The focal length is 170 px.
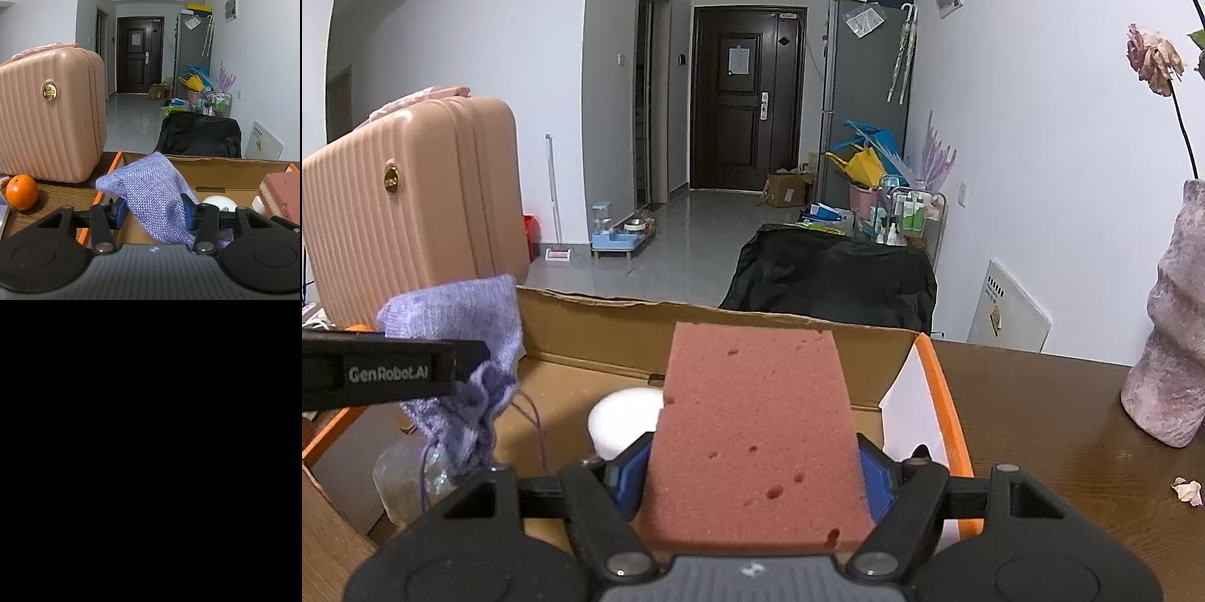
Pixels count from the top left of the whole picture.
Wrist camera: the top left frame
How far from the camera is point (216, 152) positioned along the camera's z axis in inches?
40.02

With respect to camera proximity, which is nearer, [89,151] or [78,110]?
[78,110]

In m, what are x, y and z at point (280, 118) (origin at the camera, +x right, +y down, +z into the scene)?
(0.853, -0.216, 0.885)

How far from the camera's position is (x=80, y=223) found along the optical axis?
0.09m

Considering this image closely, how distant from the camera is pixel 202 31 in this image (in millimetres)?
2156

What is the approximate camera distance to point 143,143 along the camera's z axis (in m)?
2.15

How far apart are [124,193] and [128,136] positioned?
2223 millimetres

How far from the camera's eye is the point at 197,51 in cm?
234.4

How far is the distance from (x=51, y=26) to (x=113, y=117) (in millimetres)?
1926

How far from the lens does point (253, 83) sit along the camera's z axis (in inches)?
48.26

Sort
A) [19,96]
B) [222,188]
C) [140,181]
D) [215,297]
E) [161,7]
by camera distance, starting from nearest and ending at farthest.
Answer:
1. [215,297]
2. [140,181]
3. [19,96]
4. [222,188]
5. [161,7]

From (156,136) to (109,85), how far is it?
2.20 m

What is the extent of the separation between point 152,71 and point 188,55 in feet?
6.46

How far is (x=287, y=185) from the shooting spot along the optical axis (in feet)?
0.50

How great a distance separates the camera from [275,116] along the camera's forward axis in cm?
93.9

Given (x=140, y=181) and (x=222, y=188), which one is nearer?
(x=140, y=181)

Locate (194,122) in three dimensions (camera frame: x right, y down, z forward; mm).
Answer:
(271, -171, 1033)
